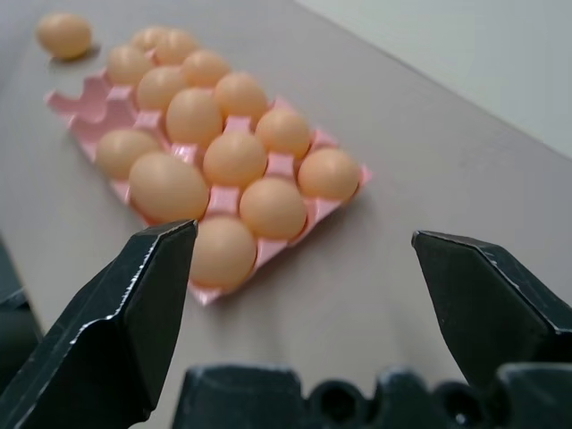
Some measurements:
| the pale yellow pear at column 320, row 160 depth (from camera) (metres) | Not in the image. |
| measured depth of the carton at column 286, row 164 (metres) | 0.233 |
